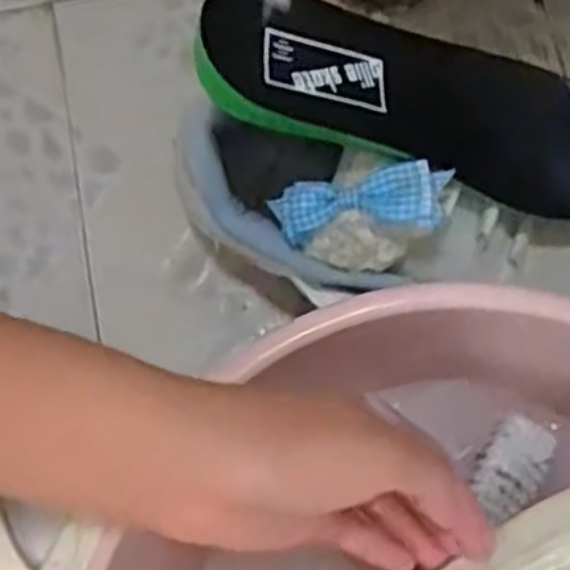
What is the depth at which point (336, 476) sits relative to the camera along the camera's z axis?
0.285 meters

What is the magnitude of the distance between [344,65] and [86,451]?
0.201 meters

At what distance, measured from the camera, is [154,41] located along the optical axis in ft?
1.769

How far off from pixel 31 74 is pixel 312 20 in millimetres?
228

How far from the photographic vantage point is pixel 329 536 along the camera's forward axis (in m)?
0.351

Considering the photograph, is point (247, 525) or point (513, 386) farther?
point (513, 386)

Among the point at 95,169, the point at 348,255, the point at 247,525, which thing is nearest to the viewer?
the point at 247,525

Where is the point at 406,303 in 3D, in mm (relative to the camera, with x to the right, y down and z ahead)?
(51, 7, 359)

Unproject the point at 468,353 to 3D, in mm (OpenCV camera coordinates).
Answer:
(85, 31, 397)

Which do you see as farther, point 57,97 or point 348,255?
point 57,97

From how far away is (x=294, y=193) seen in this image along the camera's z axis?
393 mm

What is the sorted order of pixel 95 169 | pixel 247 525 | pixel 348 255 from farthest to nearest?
pixel 95 169 > pixel 348 255 > pixel 247 525

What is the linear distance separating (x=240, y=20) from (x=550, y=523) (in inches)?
9.50

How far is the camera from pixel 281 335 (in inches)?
14.18

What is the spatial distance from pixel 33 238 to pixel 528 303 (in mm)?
290

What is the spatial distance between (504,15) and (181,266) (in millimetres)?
251

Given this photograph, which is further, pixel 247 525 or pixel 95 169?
pixel 95 169

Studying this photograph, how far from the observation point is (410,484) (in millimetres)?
298

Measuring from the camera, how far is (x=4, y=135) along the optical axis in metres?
0.529

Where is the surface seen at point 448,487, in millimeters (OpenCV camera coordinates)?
(59, 72, 314)

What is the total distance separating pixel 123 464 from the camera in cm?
27.7

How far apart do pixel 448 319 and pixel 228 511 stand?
0.419ft

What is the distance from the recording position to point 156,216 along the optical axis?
0.504 m
